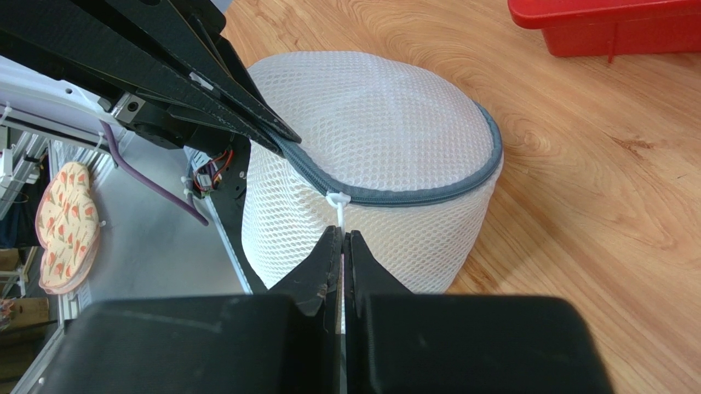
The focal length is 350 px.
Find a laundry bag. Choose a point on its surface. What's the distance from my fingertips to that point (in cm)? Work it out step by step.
Where the fingertips would meet: pixel (344, 236), depth ~ 14.9 cm
Laundry bag: pixel (400, 146), depth ~ 17.5 cm
Ahead = object depth - fingertip depth = 17.5 - 14.9 = 2.6 cm
Right of the fingertips ~ 2.8 cm
Down from the fingertips ~ -4.1 cm
Total distance = sqrt(ahead**2 + right**2 + down**2) = sqrt(2.6**2 + 2.8**2 + (-4.1)**2) = 5.6 cm
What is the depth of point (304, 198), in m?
0.168
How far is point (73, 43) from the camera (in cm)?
12.3
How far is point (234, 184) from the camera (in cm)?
46.8
